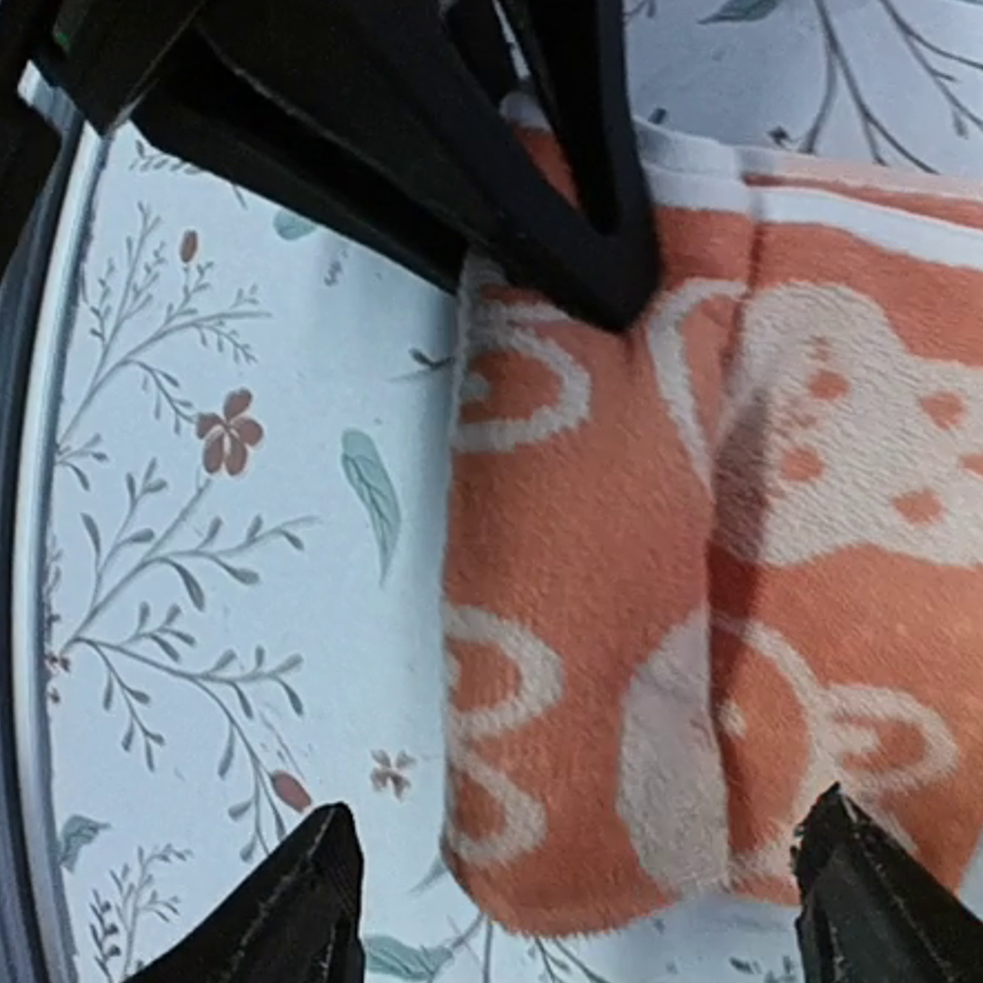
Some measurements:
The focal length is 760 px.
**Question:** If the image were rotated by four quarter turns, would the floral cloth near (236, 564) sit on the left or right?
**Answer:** left

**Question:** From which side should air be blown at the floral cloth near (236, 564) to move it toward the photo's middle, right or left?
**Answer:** left

